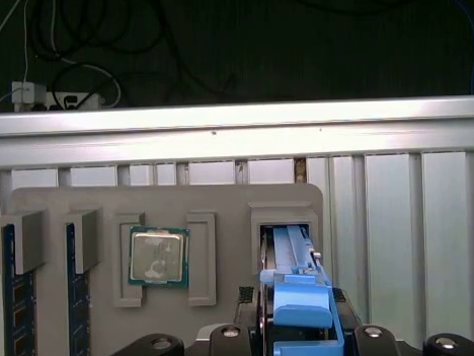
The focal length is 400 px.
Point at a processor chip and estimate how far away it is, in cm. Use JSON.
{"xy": [158, 250], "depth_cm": 25.2}
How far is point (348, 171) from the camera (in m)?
0.275
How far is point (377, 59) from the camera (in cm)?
111.3
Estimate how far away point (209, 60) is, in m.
1.099
